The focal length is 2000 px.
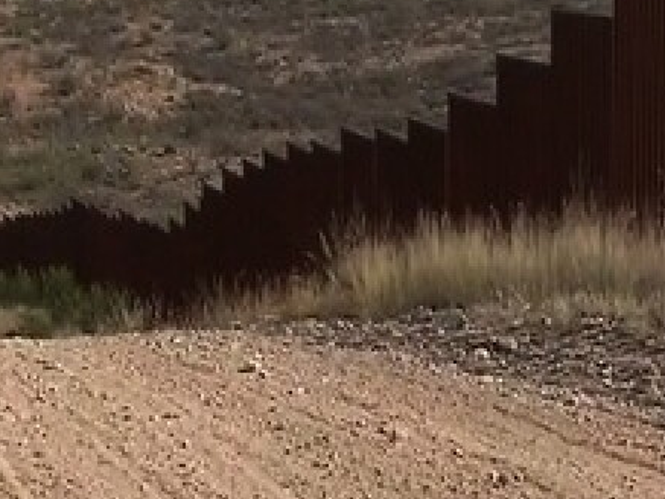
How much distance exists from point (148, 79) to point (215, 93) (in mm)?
4740

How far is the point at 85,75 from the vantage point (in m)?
66.9

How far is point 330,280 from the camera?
16363 mm

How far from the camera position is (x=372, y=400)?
10193 millimetres

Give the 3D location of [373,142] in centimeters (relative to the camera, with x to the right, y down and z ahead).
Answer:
(44, -115, 2149)

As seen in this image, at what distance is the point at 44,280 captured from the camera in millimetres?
29470

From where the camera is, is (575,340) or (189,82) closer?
(575,340)

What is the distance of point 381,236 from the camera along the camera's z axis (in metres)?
19.6

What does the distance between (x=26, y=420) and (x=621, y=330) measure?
374 centimetres

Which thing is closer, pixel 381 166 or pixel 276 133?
pixel 381 166

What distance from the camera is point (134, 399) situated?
10398mm

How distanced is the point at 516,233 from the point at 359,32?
50.8 meters

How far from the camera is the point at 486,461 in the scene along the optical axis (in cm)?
853

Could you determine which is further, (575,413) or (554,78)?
(554,78)

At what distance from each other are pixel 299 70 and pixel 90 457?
53249 millimetres

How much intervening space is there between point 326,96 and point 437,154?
3517 centimetres

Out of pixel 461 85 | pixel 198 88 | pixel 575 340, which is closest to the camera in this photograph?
pixel 575 340

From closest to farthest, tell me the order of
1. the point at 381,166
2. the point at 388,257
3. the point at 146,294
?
the point at 388,257, the point at 381,166, the point at 146,294

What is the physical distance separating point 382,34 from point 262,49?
478 centimetres

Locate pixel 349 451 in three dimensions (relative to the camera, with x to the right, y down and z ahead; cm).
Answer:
(8, 88, 884)

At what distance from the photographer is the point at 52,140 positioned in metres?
57.6

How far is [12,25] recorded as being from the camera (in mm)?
77199

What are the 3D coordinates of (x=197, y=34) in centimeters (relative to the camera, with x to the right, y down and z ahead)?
(-486, -777, 7261)
